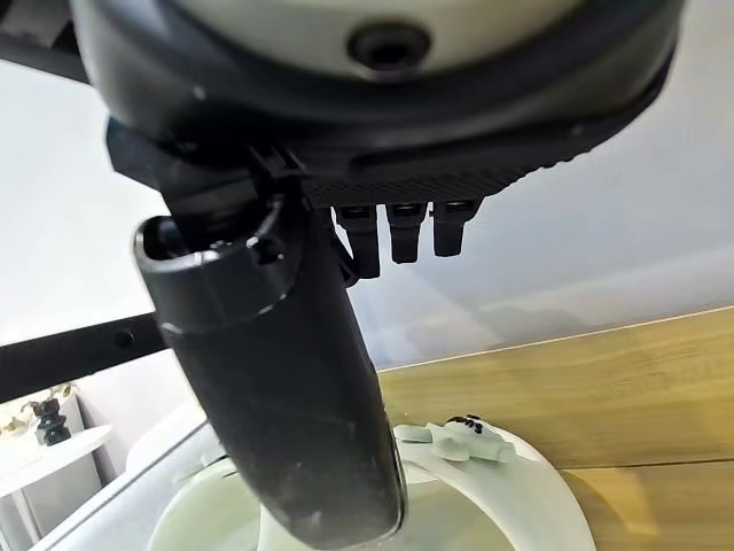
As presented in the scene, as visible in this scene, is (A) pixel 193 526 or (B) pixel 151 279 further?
(A) pixel 193 526

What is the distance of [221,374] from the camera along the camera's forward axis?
0.201ft

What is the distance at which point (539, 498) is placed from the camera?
152mm

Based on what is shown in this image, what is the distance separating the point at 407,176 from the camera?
6.6cm

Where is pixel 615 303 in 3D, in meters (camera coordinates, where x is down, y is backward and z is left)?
(0.011, -0.224, -0.159)

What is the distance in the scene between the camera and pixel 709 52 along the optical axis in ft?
0.596

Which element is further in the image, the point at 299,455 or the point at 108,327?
the point at 108,327

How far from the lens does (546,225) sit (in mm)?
236

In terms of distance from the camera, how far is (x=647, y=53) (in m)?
0.042

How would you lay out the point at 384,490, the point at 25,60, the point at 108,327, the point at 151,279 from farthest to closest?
the point at 108,327 > the point at 25,60 > the point at 384,490 > the point at 151,279

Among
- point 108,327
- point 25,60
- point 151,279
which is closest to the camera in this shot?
point 151,279

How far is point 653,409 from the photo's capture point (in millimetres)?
179

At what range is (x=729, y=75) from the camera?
18.2 cm

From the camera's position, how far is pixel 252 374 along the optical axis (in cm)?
6.2

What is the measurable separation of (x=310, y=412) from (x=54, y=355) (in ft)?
0.571

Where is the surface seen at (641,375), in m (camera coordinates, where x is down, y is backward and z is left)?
(0.048, -0.185, -0.145)

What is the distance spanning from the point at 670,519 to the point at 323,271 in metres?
0.232

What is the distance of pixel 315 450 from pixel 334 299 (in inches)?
1.32

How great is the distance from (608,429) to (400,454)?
0.126 m

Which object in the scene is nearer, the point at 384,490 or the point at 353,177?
the point at 353,177

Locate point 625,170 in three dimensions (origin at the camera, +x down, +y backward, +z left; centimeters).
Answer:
(-7.0, -21.1, -15.6)

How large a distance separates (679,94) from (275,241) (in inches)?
9.97

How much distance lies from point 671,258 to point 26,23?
1.098 feet
